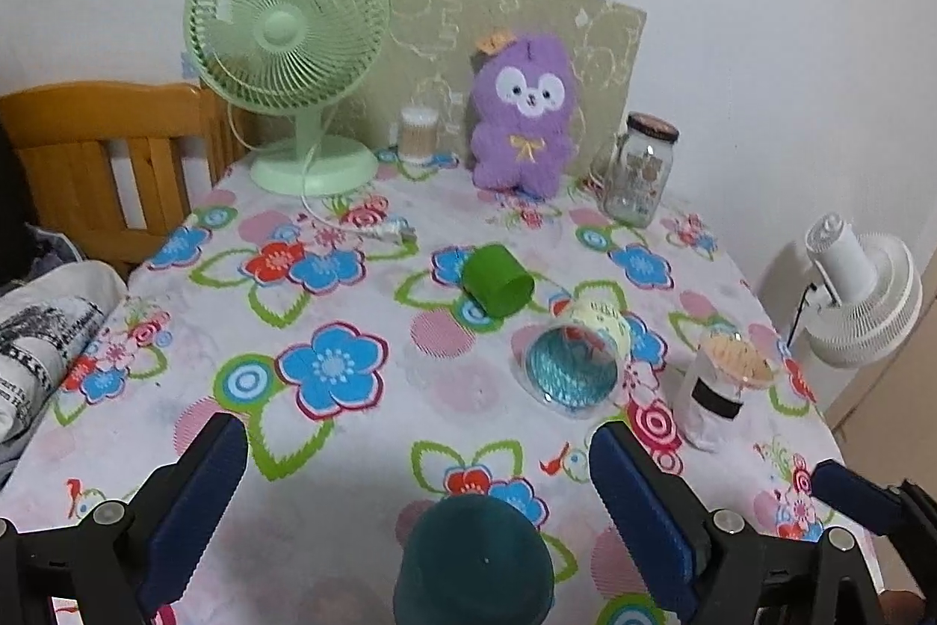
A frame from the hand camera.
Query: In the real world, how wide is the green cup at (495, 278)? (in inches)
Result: 2.6 inches
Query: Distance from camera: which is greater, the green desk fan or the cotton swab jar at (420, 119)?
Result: the cotton swab jar
